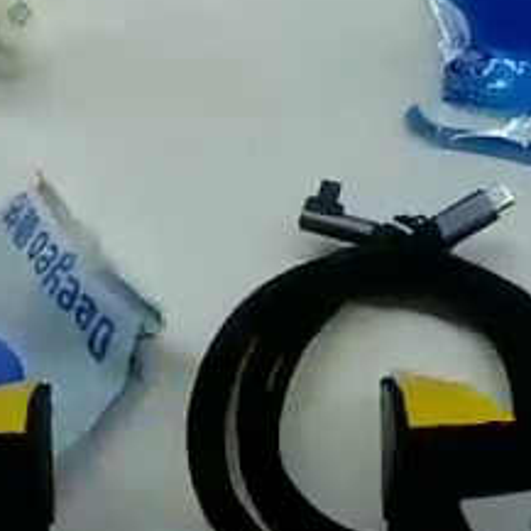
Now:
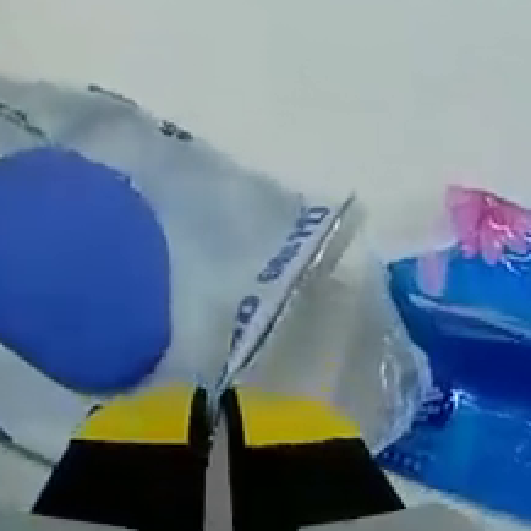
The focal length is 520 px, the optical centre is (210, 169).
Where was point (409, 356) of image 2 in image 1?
[454, 18]
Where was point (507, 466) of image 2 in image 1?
out of view
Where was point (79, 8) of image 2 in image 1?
out of view
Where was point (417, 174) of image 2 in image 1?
out of view
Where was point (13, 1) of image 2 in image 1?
out of view
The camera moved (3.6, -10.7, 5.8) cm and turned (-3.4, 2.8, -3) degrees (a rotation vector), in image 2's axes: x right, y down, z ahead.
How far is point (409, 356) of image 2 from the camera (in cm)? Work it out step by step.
In image 1: (454, 18)
Lens distortion: too large to triangulate
Depth by eye ≈ 11.2 cm
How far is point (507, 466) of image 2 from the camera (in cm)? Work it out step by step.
In image 1: out of view, so can't triangulate
Depth by eye ≈ 10.3 cm
